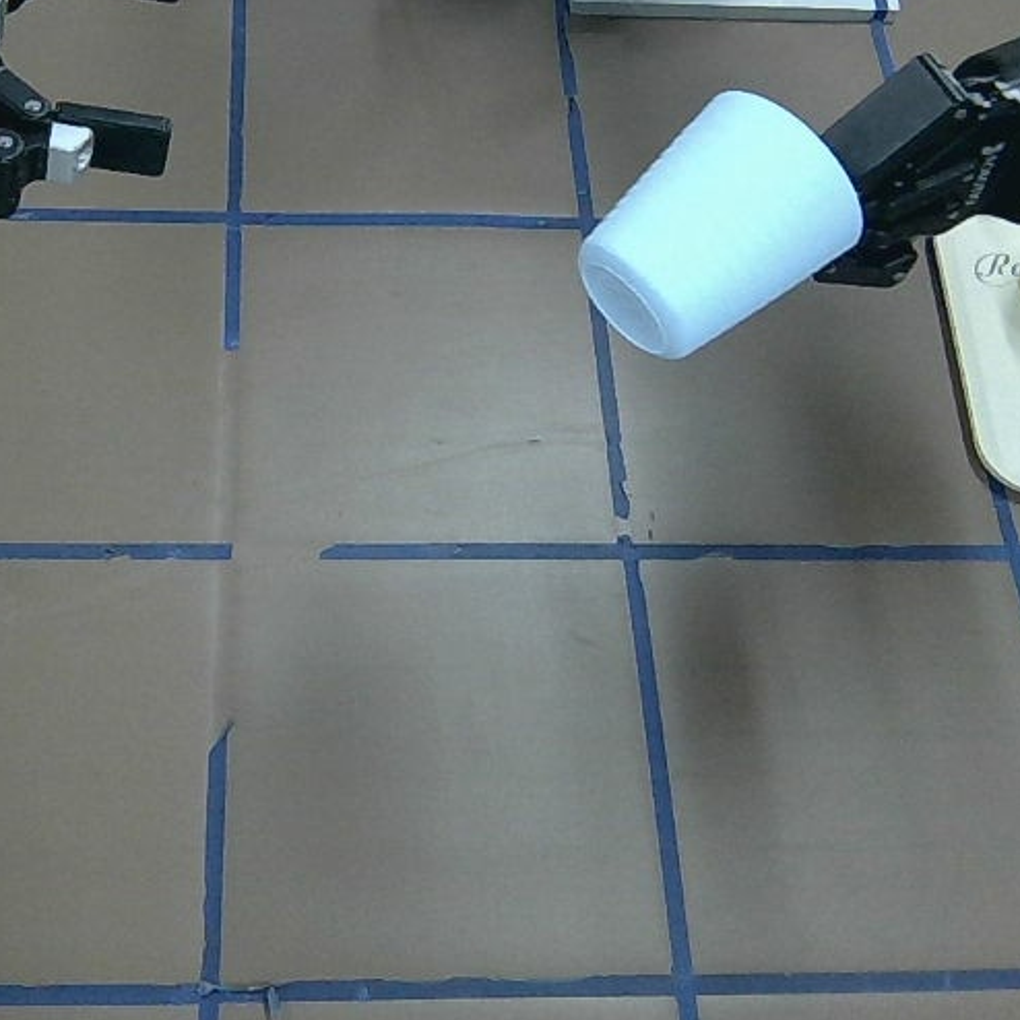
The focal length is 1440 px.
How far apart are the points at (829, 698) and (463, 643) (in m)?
0.212
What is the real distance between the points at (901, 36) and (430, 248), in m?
0.416
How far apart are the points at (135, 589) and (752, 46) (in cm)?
60.2
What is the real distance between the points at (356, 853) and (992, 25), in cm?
77.4
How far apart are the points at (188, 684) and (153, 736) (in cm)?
3.4
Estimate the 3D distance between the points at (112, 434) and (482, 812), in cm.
31.3
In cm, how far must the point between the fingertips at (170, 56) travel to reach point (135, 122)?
4.9
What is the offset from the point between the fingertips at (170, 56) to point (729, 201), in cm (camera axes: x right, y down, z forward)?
20.1, 4.9, 1.7
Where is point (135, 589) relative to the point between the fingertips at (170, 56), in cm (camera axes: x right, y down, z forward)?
-6.1, 24.5, 33.2
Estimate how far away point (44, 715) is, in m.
0.798
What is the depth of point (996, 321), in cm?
94.8
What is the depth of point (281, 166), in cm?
99.1
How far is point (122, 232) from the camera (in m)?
0.955
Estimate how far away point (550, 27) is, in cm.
106.1
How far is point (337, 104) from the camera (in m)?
1.027
